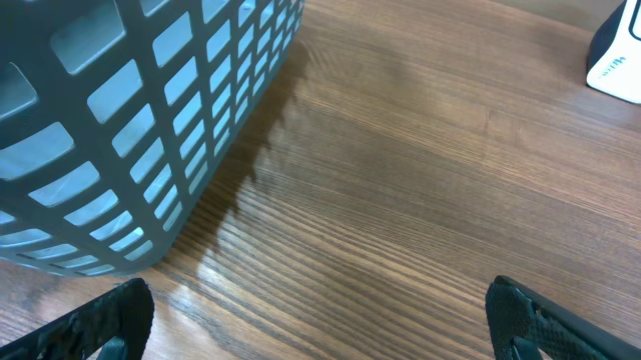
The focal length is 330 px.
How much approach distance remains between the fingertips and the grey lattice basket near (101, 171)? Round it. 0.05 m from the fingertips.
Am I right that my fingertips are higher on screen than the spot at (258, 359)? Yes.
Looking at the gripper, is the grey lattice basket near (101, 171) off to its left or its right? That's left.
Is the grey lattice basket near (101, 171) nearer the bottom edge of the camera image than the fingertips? No.
